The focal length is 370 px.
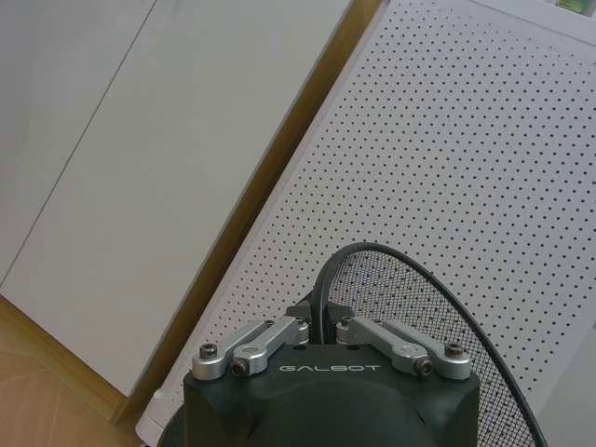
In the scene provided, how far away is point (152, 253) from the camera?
71.8cm

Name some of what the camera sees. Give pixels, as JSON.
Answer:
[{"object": "mesh wall", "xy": [419, 307]}]

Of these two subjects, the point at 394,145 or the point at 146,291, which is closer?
the point at 394,145

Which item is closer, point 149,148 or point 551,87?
point 551,87

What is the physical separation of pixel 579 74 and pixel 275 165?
0.542 meters

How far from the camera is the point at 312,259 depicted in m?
0.645

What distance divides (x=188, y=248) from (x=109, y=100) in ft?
1.203

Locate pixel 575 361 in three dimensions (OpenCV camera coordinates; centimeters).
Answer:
(41.5, 19.9, 54.7)

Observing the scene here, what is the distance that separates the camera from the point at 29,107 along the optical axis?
0.814 meters

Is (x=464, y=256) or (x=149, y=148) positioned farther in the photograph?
(x=149, y=148)

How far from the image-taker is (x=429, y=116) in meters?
0.635

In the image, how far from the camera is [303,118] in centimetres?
75.2

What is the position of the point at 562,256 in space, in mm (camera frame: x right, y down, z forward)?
(405, 42, 560)

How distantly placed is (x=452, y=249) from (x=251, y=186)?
0.376 meters

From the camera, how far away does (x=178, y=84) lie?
731mm

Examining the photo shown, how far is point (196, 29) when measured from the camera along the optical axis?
73.2 centimetres

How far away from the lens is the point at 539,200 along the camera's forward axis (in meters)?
0.578
